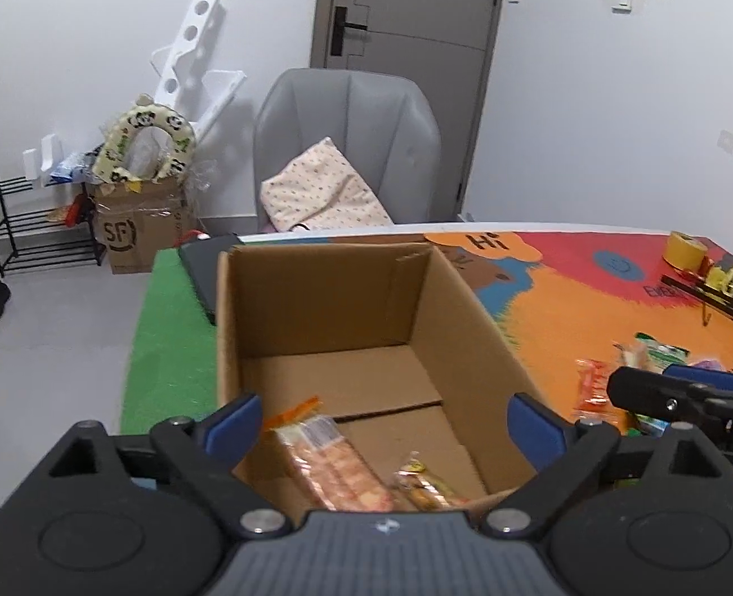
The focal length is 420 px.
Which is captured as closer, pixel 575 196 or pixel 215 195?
pixel 575 196

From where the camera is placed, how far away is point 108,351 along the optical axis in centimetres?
130.2

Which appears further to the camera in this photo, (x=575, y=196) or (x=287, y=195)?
(x=575, y=196)

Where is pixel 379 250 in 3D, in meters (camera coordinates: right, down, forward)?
(0.010, -0.035, 0.310)

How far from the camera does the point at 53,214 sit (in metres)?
1.599

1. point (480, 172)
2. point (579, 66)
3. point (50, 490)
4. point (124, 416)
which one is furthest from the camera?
point (480, 172)

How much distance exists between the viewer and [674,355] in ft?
1.022

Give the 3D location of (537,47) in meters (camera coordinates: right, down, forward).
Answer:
(0.727, -1.084, 1.469)

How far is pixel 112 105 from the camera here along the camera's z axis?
149.0 centimetres

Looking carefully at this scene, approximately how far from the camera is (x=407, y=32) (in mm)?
1679

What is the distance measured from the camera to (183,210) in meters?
1.592

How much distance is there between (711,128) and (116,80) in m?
2.212

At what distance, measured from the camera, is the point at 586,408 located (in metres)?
0.314

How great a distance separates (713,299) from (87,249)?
90.35 inches

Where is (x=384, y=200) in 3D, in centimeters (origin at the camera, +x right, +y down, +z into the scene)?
(4.8, -26.2, 110.9)

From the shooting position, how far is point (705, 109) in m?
0.791

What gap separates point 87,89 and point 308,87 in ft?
4.082

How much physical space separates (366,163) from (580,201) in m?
0.843

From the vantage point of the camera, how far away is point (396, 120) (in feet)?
3.407

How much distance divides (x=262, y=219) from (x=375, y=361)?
0.770 metres

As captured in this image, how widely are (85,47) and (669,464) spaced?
212.7 cm

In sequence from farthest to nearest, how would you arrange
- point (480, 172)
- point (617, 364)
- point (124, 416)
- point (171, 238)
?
point (480, 172), point (171, 238), point (617, 364), point (124, 416)

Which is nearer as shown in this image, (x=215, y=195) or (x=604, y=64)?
(x=604, y=64)
